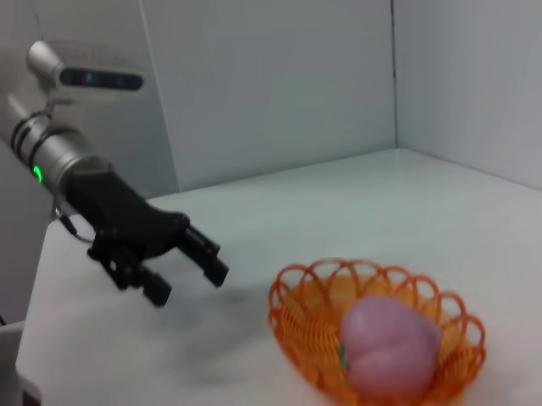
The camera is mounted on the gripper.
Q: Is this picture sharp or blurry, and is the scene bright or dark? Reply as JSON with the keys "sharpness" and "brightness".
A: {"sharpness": "blurry", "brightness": "bright"}
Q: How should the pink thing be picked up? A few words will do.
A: Gently, from above, gripping its sides.
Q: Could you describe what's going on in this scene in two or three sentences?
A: A robot arm with a dark gripper reaches in from the left over a white table. On the table sits an orange basket with a looped rim, holding a pink, rounded object that looks like a peach. Plain pale grey panels stand behind the table.
Q: Compare the peach at (389,346) with the basket at (296,326): which one is closer to the camera?
A: peach
Q: What's the range from the camera to point (343,304), in cm? Digits only.
A: 39.4
